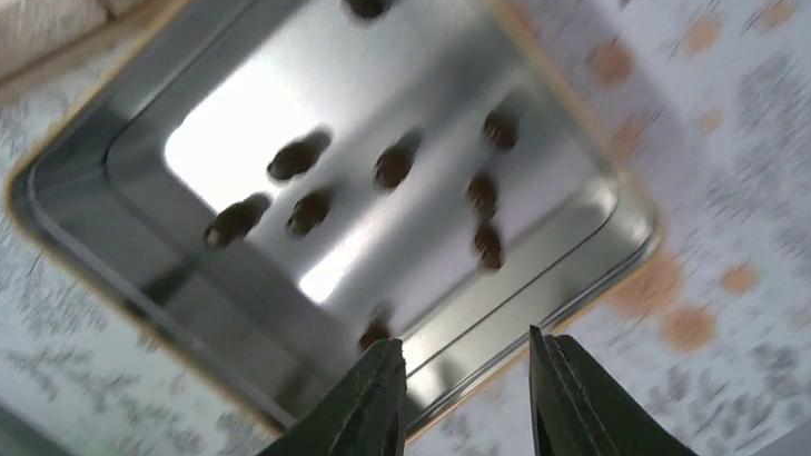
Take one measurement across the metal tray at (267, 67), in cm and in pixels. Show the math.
Physical size ~ 19.6 cm
Edges: (174, 348), (519, 34)
Size in pixels = sqrt((519 - 174)**2 + (348 - 34)**2) = 466 px
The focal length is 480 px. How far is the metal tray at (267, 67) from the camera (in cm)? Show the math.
Depth = focal length * physical size / size in pixels = 480 * 19.6 / 466 = 20.2 cm
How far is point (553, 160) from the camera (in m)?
0.229
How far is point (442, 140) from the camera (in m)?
0.223
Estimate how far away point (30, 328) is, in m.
0.243
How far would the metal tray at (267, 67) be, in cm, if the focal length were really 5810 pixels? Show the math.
Depth = focal length * physical size / size in pixels = 5810 * 19.6 / 466 = 244.4 cm
